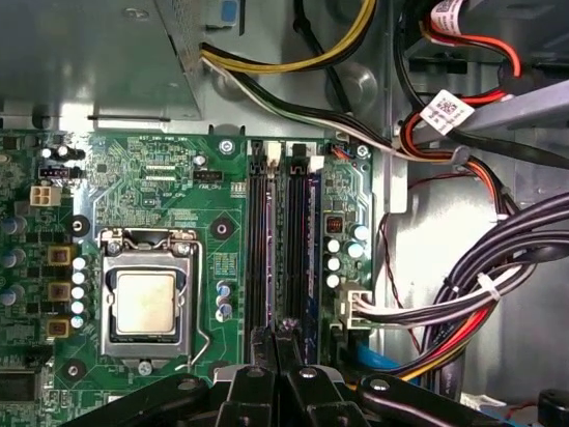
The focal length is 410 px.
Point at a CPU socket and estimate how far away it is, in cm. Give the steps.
Pixel: (149, 286)
Edges: (147, 358), (150, 229)
Size in pixels = √((150 − 147)² + (358 − 229)²) = 129 px
Actual size ≈ 6.6 cm
Depth = focal length × actual size / size in pixels = 410 × 6.6 / 129 = 21.0 cm
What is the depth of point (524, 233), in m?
0.165
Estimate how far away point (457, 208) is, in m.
0.241
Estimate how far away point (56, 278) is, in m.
0.211
